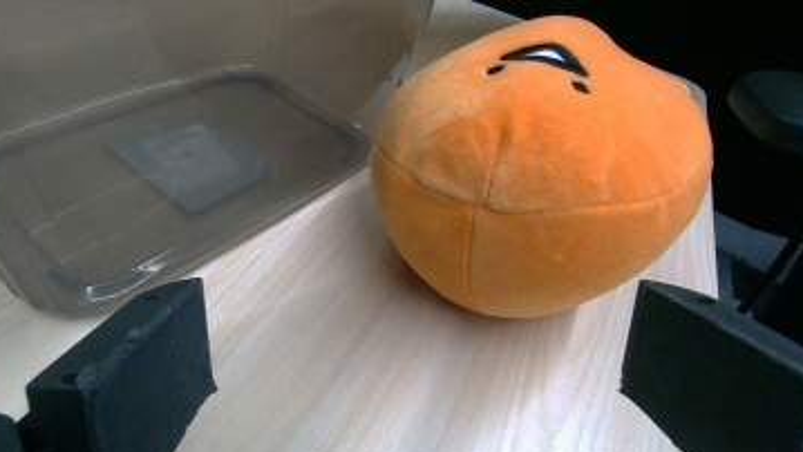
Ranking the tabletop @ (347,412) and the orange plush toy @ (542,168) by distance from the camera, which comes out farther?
tabletop
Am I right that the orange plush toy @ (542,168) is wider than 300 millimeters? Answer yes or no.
no
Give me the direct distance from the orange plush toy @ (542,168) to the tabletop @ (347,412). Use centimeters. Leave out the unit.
10.5
